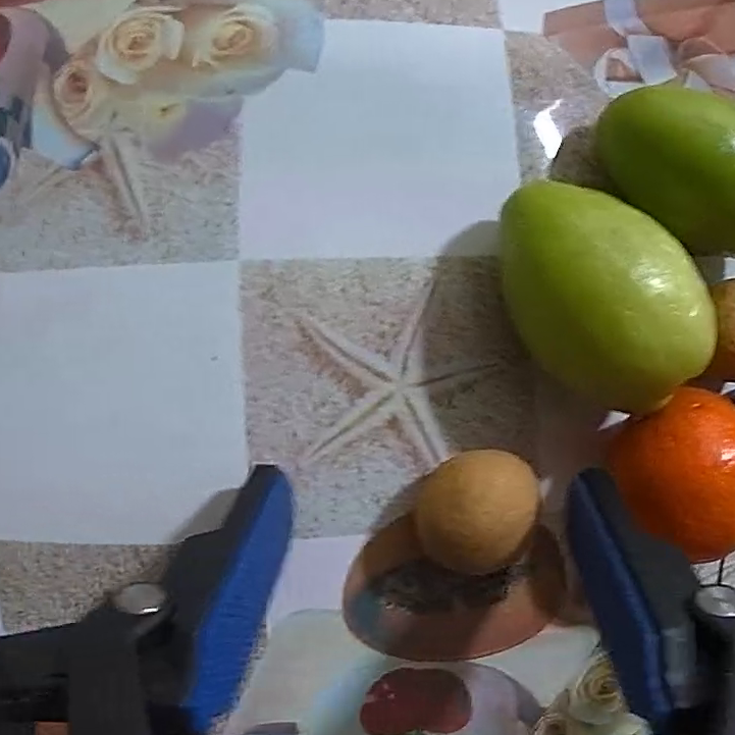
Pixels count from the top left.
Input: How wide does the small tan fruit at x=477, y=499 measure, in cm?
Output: It measures about 2.5 centimetres.
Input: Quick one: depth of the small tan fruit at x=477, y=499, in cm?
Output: About 11.6 centimetres from the camera.
